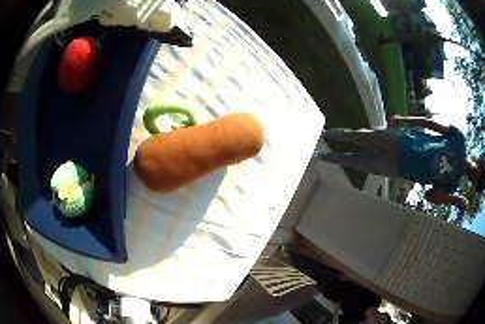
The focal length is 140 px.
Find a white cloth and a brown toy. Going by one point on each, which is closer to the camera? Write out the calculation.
White cloth: at (196, 238), depth ≈ 26.7 cm
Brown toy: at (173, 159), depth ≈ 15.5 cm
Depths: 15.5 < 26.7
Closer: brown toy
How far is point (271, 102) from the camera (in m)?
0.309
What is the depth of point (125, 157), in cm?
11.6
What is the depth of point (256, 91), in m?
0.283
